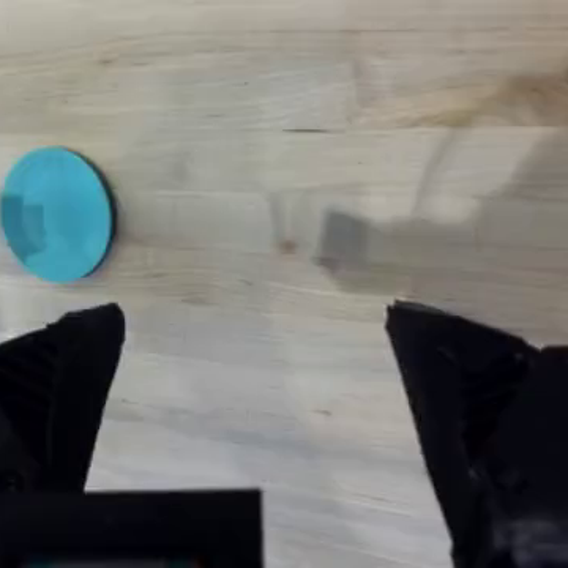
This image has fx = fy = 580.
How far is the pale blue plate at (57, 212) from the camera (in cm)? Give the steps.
Physical size ≈ 11.3 cm
Edge pixels: (36, 152), (78, 278)
Size in the image = √((78 - 36)² + (278 - 152)²) = 133 px
Distance from the camera = focal length · physical size / size in the image = 580 · 11.3 / 133 = 49.3 cm
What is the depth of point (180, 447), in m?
0.50
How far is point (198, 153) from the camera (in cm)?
44.5
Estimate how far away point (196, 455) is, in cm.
49.2
